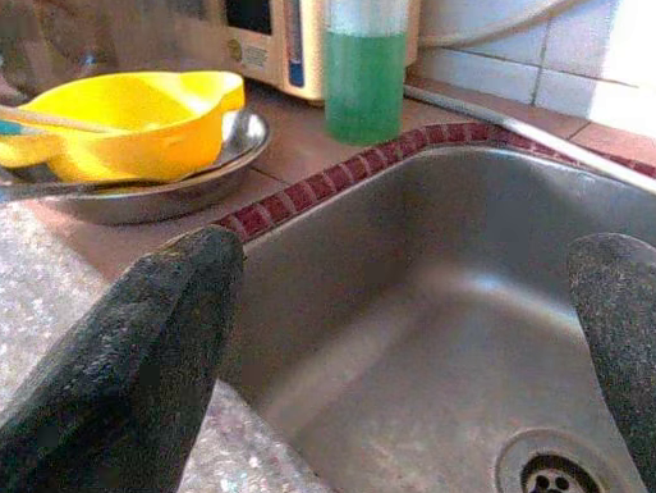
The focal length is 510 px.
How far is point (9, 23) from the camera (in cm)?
41.1
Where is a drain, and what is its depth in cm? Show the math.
Location: (556, 484)
Edges: (496, 478), (616, 478)
Size in the image = 616 − 496 = 120 px
Physical size ≈ 8.1 cm
Distance = focal length × physical size / size in the image = 510 × 8.1 / 120 = 34.4 cm
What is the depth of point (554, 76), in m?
0.471
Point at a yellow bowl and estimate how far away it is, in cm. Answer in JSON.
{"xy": [164, 109], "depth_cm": 35.3}
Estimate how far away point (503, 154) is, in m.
0.427
